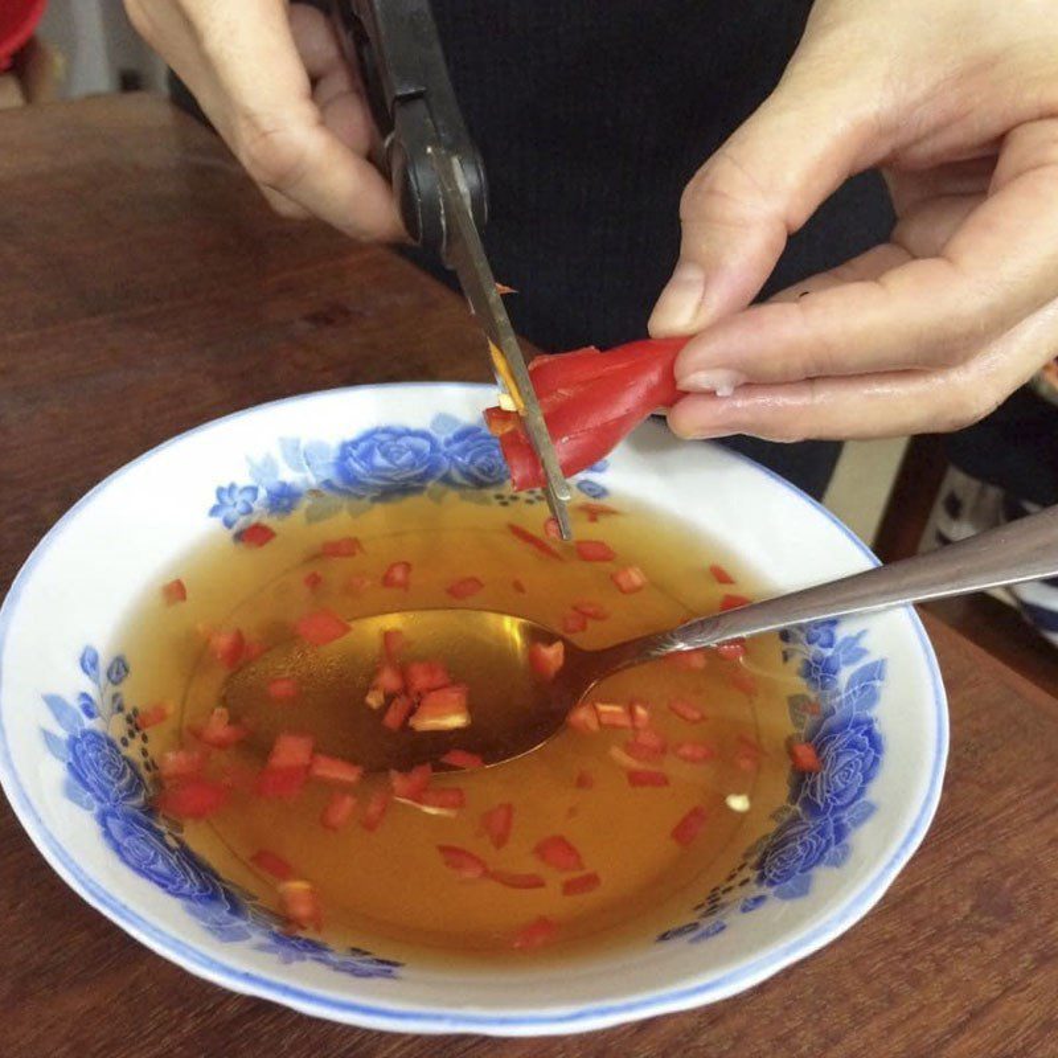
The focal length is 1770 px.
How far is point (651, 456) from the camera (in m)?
0.399
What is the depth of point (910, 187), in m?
0.394
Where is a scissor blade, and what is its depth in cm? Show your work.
Pixel: (497, 329)
Edge pixels: (434, 150), (569, 536)
Apparent size = √((569 - 434)² + (536 - 150)²) = 409 px
True size ≈ 7.9 cm
Distance from the camera = focal length · true size / apparent size = 1770 · 7.9 / 409 = 34.2 cm
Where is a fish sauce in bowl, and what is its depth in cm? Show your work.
Pixel: (470, 821)
Edge pixels: (131, 705), (813, 763)
Apparent size = √((813 - 131)² + (763 - 705)²) = 684 px
True size ≈ 13.3 cm
Distance from the camera = focal length · true size / apparent size = 1770 · 13.3 / 684 = 34.4 cm
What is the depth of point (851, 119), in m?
0.340
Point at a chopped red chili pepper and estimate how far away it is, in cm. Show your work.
Pixel: (590, 404)
Edge pixels: (508, 462), (685, 340)
Apparent size = √((685 - 508)² + (462 - 340)²) = 215 px
True size ≈ 4.2 cm
Distance from the camera = focal length · true size / apparent size = 1770 · 4.2 / 215 = 34.6 cm
